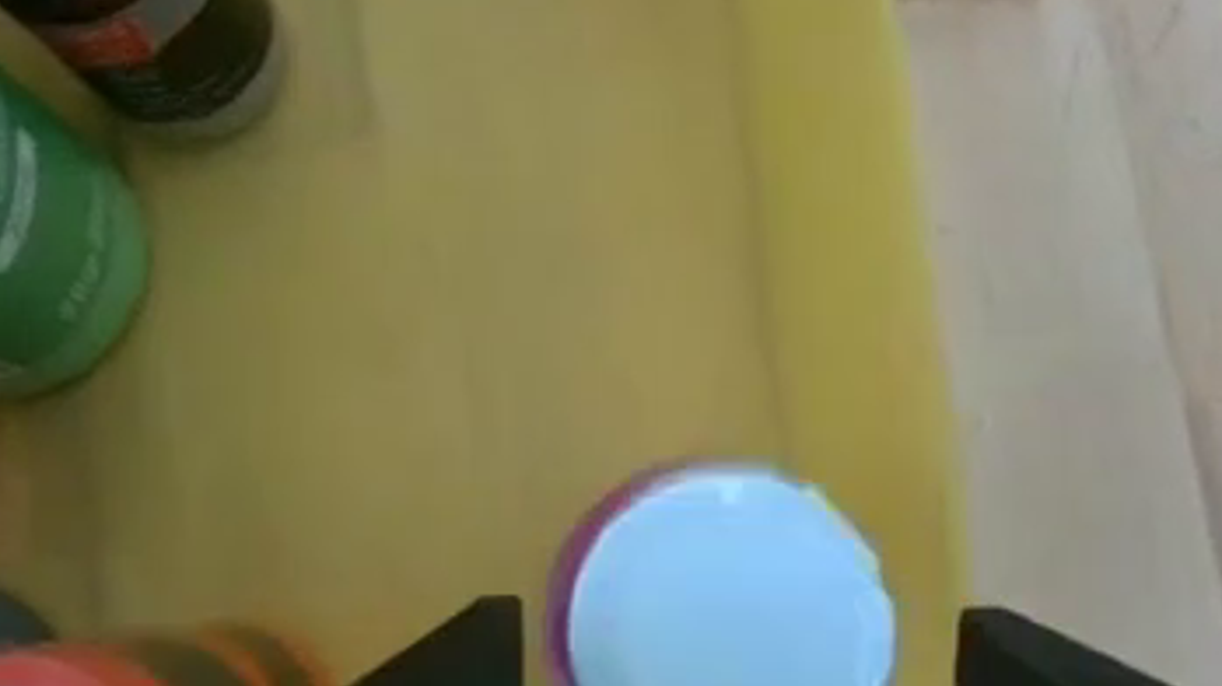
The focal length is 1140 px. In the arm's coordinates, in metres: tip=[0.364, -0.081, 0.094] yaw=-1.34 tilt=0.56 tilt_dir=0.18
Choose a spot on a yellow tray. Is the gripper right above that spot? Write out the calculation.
Yellow tray: pixel (558, 229)
Where the gripper would land: (745, 651)
Gap right in the image ≈ -0.022 m
Gap up in the image ≈ 0.076 m
Image right, in the arm's axes = (cos(yaw), sin(yaw)) = (cos(-1.34), sin(-1.34)) = (0.229, -0.973)
Image up, in the arm's axes = (-sin(yaw), cos(yaw)) = (0.973, 0.229)
Move = gap right · image right + gap up · image up = -0.022 · (0.229, -0.973) + 0.076 · (0.973, 0.229) = (0.069, 0.039) m
New position = tip + move = (0.364, -0.081) + (0.069, 0.039) = (0.433, -0.042) m
Length of the move = √(0.069² + 0.039²) = 0.079 m
Lined up (within 0.02 m)? 0.079 ≥ 0.02, so no
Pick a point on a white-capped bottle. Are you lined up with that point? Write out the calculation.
White-capped bottle: pixel (716, 617)
Where the gripper would land: (745, 651)
Gap right in the image ≈ -0.002 m
Gap up in the image ≈ 0.003 m
Image right, in the arm's axes = (cos(yaw), sin(yaw)) = (cos(-1.34), sin(-1.34)) = (0.229, -0.973)
Image up, in the arm's axes = (-sin(yaw), cos(yaw)) = (0.973, 0.229)
Move = gap right · image right + gap up · image up = -0.002 · (0.229, -0.973) + 0.003 · (0.973, 0.229) = (0.002, 0.003) m
New position = tip + move = (0.364, -0.081) + (0.002, 0.003) = (0.366, -0.078) m
Length of the move = √(0.002² + 0.003²) = 0.004 m
Lined up (within 0.02 m)? 0.004 < 0.02, so yes
